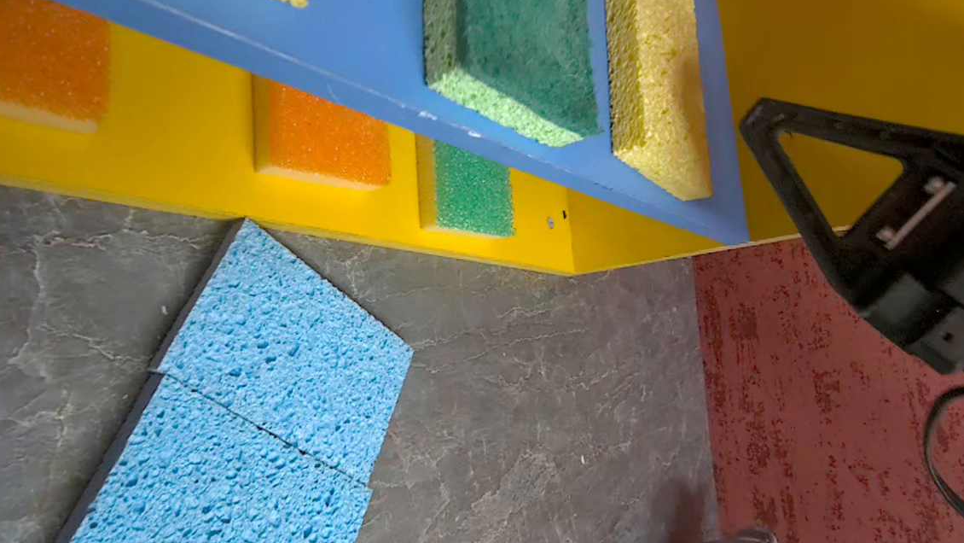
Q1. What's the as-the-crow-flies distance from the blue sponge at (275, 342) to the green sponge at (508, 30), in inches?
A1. I'd say 6.7 inches.

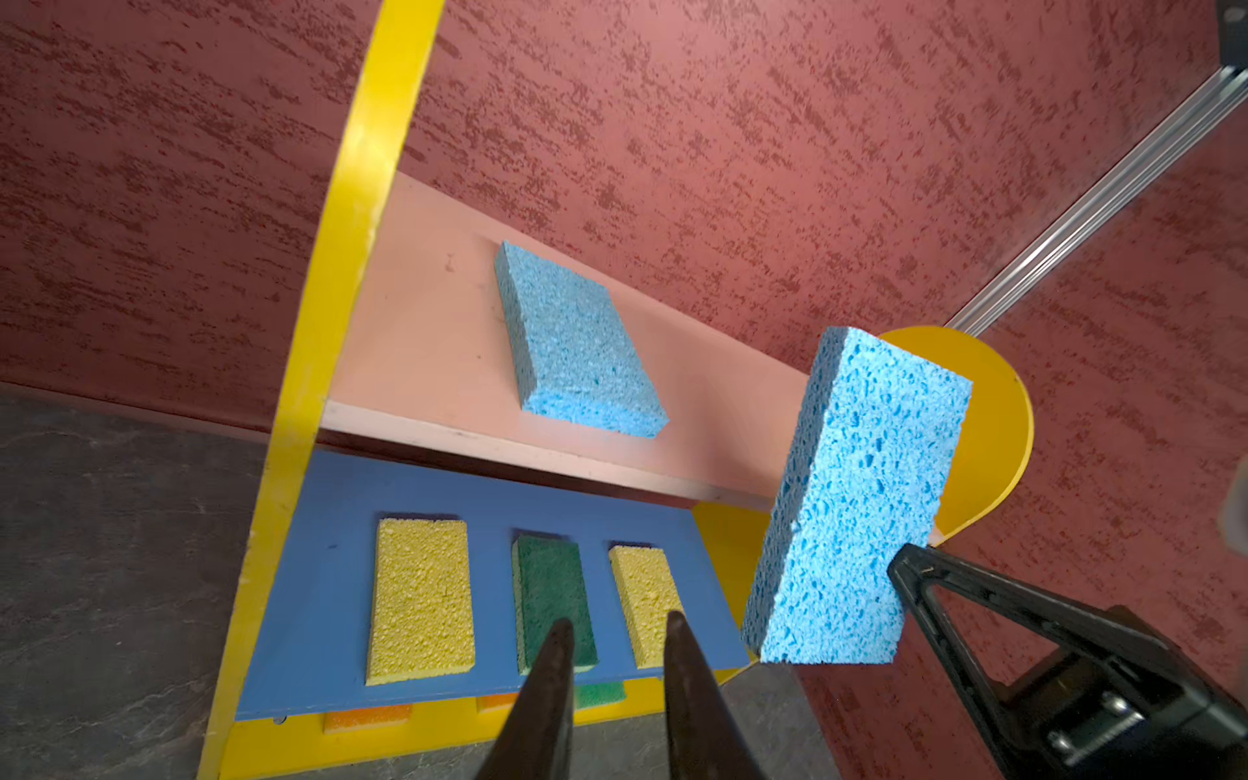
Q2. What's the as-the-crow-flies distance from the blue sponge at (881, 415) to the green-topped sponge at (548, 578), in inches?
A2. I'd say 13.9 inches.

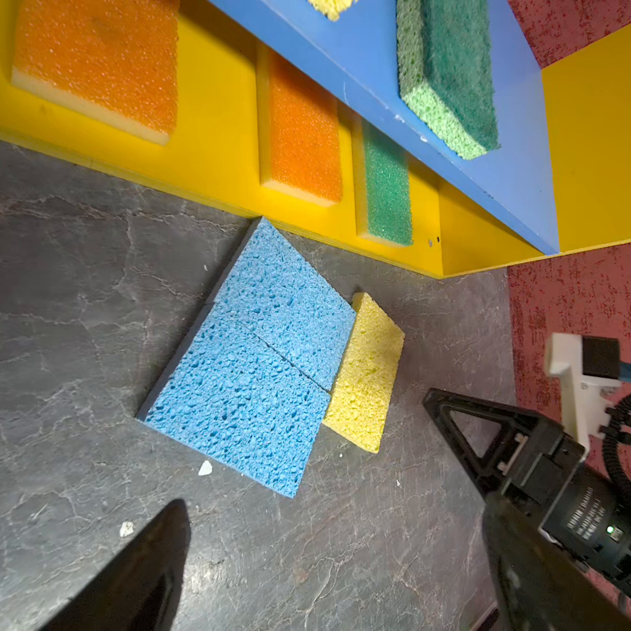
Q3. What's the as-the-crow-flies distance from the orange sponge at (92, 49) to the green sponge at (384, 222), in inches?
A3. I'd say 9.5 inches.

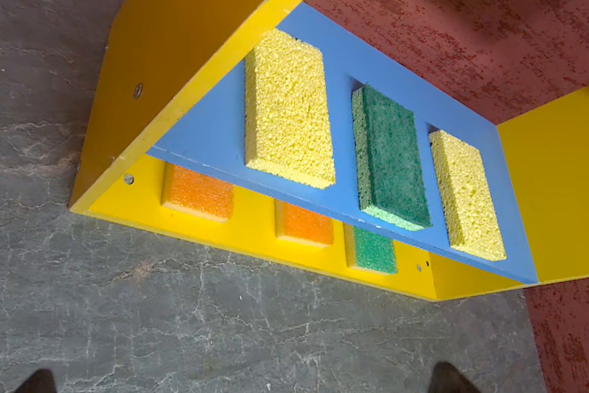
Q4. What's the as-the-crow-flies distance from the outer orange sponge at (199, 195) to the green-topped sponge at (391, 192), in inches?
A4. I'd say 6.8 inches.

